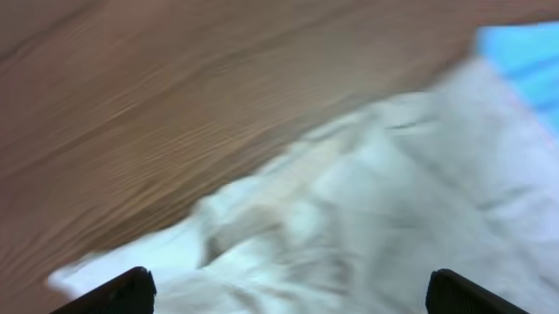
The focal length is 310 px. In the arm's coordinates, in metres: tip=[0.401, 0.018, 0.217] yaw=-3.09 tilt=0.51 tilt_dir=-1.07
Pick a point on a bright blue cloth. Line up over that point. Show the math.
Bright blue cloth: at (543, 54)
Where the gripper would land: (343, 211)
Offset right in the picture: about 0.172 m
Offset up in the picture: about 0.142 m
Picture right, in the arm's axes = (cos(yaw), sin(yaw)) = (cos(-3.09), sin(-3.09)) = (-0.999, -0.052)
Picture up, in the arm's axes = (-sin(yaw), cos(yaw)) = (0.052, -0.999)
Move = offset right * picture right + offset up * picture up = 0.172 * (-0.999, -0.052) + 0.142 * (0.052, -0.999) = (-0.164, -0.151) m
Target = tip + move = (0.401, 0.018) + (-0.164, -0.151) = (0.237, -0.133) m
Length of the move = sqrt((-0.164)^2 + (-0.151)^2) = 0.223 m
Lined up already (within 0.02 m)? 0.223 >= 0.02, so no
